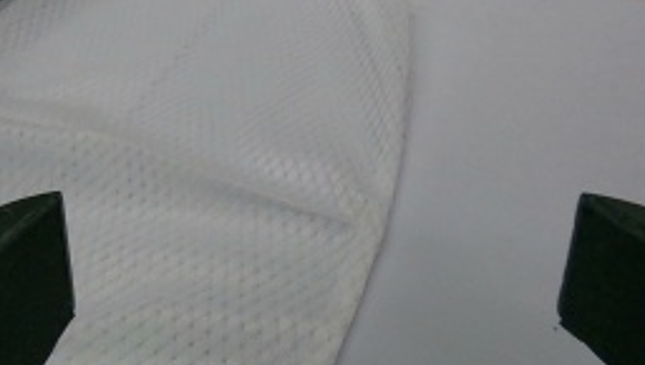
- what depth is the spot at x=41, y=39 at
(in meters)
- 0.327 m
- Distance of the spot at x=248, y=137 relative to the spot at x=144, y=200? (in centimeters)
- 6.1 cm
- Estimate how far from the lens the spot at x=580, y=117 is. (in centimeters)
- 29.0 cm
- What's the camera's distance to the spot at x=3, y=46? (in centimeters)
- 32.1 cm
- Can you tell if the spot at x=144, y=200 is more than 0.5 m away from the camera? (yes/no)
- No
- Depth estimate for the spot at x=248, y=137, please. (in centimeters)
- 26.8 cm
